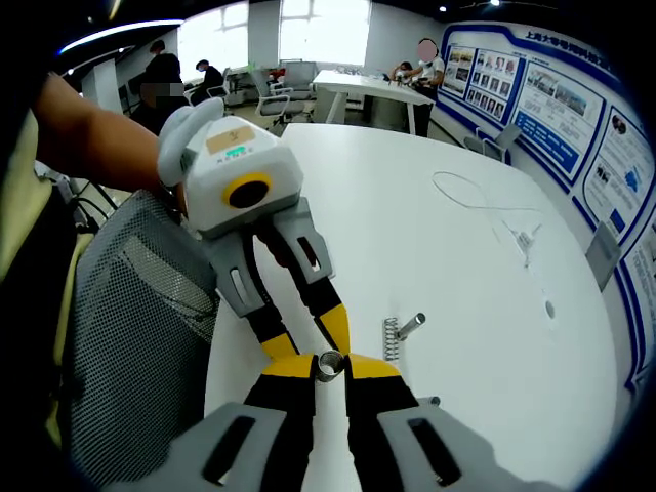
Input: When you look at this photo, can you tell me which of the two, the spot at <211, 123> or the pin at <411, 326>, is positioned farther away from the camera that took it?
Output: pin at <411, 326>
Input: If you measured from the camera, would the loose spring at <390, 332> or the spot at <470, 240> be closer?
Output: loose spring at <390, 332>
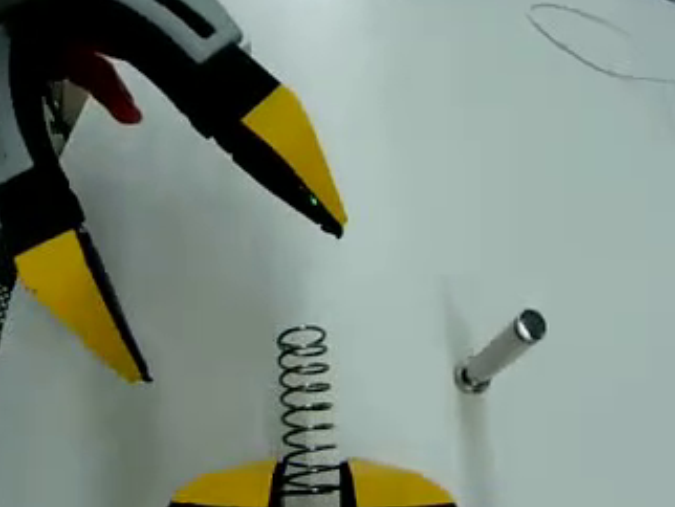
Input: When you look at this photo, can you tell me which of the two, the spot at <219, 342> or the pin at <499, 350>, is positioned farther away from the camera that took it?
Output: spot at <219, 342>
Input: If you measured from the camera, would the spring at <305, 397> or the spot at <661, 296> be closer?
Output: spring at <305, 397>
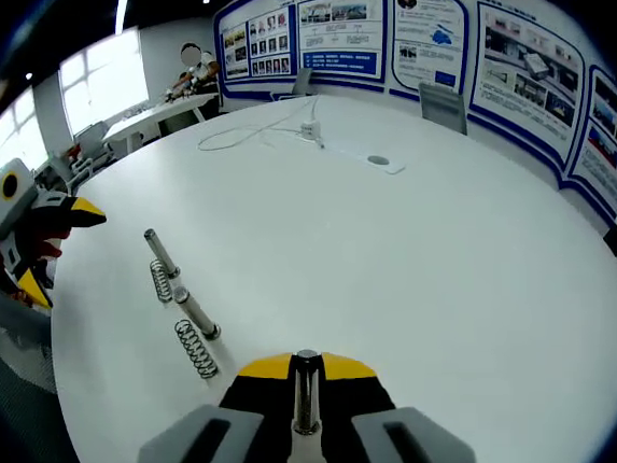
Input: When you look at this photo, can you tell me which of the two, the spot at <272, 64> or the spot at <384, 72>, is positioned farther away from the camera that took it?
Output: spot at <272, 64>
Input: If you measured from the camera, would the spot at <284, 195> or the spot at <275, 55> be closer?
Output: spot at <284, 195>
